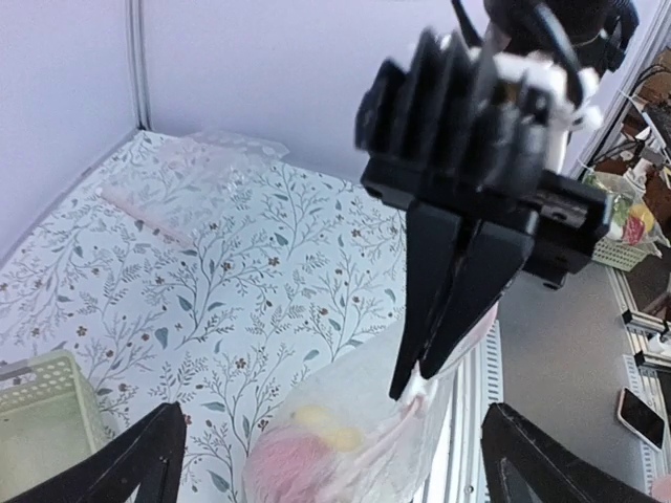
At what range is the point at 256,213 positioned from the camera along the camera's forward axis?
2.059 ft

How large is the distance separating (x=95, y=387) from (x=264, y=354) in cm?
23.3

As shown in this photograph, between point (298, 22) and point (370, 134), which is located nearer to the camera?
point (370, 134)

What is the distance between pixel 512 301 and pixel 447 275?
55.8 cm

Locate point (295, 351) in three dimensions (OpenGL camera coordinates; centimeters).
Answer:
(-4.9, -14.0, -46.2)

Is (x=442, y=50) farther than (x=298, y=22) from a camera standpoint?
No

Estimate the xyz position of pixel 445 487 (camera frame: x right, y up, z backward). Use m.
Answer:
(0.140, -0.299, -0.359)

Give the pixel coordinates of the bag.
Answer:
(346, 440)

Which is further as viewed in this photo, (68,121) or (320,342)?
(68,121)

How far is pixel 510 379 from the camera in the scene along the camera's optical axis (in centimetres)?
48.1

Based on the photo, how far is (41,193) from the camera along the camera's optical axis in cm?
52.3

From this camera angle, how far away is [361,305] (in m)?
0.534

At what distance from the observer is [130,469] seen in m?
0.062

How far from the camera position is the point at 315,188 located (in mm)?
704

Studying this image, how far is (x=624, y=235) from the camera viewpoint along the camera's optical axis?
24.72 inches

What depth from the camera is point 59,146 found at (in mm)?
538

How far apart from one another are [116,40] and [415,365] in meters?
0.834

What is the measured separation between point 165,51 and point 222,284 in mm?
566
